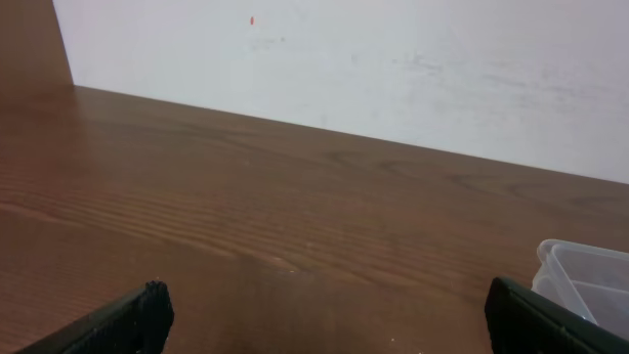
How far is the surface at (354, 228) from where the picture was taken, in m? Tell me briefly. Roughly 0.382 meters from the viewpoint.
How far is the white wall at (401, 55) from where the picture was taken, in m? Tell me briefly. Roughly 0.527 meters from the viewpoint.
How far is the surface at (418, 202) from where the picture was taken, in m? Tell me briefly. Roughly 0.448 meters from the viewpoint.
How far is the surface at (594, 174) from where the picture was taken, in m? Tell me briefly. Roughly 0.581 meters from the viewpoint.
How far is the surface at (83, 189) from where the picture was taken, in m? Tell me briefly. Roughly 0.382 meters from the viewpoint.
